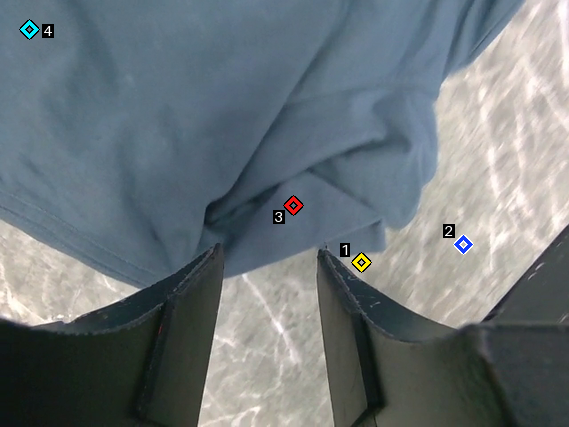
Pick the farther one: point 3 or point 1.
Point 1
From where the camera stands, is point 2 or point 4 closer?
Point 4
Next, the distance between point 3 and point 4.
154 millimeters
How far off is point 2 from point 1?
91 millimeters
